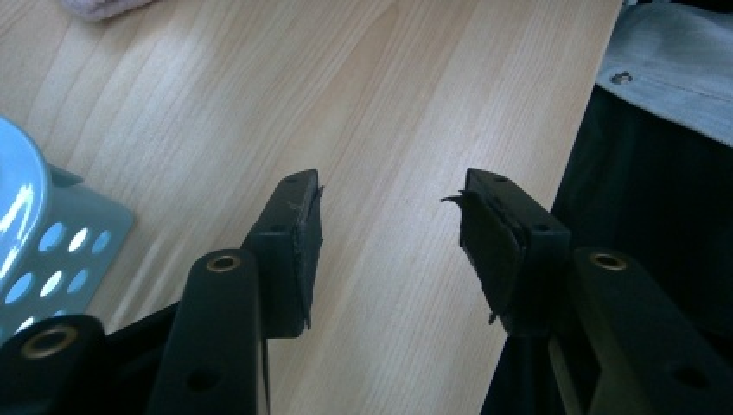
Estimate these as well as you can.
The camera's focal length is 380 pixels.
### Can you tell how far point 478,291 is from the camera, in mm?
188 mm

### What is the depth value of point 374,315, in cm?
17.5 cm

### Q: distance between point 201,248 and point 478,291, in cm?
13.2 cm

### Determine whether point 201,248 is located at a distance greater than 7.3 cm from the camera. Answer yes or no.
Yes

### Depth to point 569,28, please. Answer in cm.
22.4 cm

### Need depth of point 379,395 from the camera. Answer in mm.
170 mm

